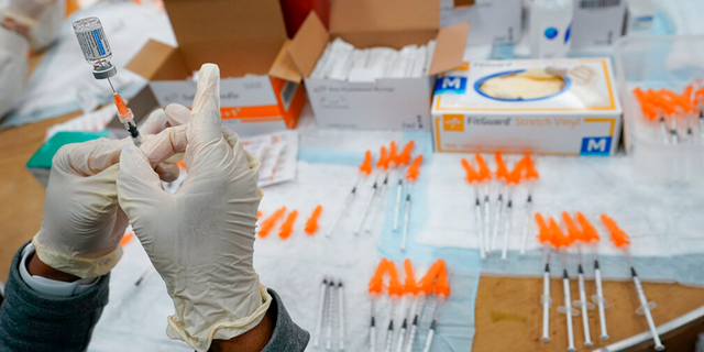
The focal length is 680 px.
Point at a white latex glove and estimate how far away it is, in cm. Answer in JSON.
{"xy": [94, 200], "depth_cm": 56.8}
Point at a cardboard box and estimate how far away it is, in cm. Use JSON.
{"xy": [529, 118], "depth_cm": 75.8}
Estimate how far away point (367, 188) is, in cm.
80.0
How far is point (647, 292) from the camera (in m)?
0.639
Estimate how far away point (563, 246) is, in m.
0.686
